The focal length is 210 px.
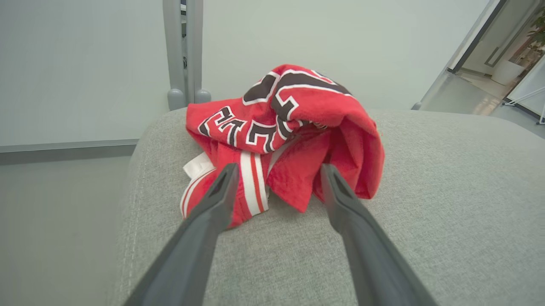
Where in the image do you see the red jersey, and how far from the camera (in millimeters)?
(289,119), 128 millimeters

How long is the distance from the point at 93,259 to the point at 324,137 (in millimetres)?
510

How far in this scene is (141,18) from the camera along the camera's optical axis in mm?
411

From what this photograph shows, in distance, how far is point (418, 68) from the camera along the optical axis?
739 millimetres

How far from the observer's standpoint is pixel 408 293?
0.05m

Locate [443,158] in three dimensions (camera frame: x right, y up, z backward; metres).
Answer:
(0.227, -0.007, -0.273)

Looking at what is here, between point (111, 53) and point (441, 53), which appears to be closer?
point (111, 53)

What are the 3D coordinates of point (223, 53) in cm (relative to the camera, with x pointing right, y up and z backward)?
(-12.2, 24.4, -50.9)

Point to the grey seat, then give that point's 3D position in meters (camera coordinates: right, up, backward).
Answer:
(426, 191), at (0.158, -0.040, -0.212)

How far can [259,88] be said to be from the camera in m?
0.16

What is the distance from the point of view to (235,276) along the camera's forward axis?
13.1cm

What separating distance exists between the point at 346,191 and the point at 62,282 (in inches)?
21.20

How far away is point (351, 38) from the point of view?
57.9 centimetres

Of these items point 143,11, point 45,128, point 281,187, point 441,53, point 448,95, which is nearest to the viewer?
point 281,187

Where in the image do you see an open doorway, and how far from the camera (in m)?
(502, 55), 2.813 m

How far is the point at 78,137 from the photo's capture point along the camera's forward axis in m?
0.53

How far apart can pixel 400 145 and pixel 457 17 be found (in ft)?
2.30

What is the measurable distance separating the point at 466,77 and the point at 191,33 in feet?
12.74

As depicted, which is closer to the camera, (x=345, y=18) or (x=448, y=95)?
(x=345, y=18)

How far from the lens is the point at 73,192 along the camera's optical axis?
0.48 m
